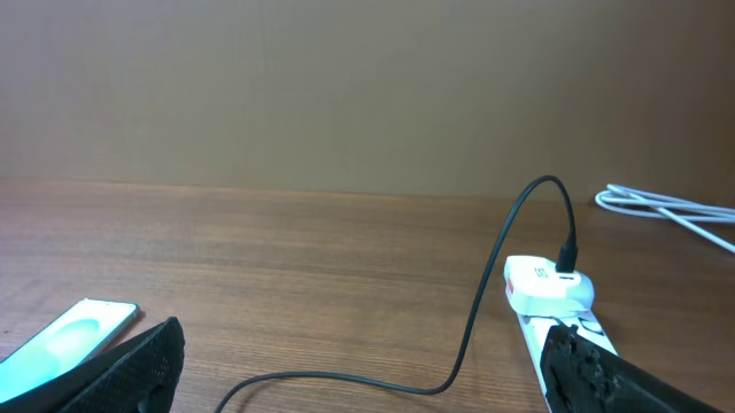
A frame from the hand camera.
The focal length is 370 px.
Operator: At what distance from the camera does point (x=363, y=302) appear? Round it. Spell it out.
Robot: Thirty-nine centimetres.
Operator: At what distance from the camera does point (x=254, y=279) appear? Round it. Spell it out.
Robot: Forty-three centimetres.
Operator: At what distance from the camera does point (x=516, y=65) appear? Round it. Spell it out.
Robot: Fifty-four centimetres.
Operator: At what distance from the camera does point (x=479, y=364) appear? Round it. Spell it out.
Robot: Thirty-two centimetres.
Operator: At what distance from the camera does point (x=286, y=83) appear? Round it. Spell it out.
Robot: Fifty-eight centimetres.
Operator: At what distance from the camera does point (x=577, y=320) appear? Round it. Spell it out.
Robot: Thirty-three centimetres.
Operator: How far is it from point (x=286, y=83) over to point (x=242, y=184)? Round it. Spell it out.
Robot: Twenty centimetres.
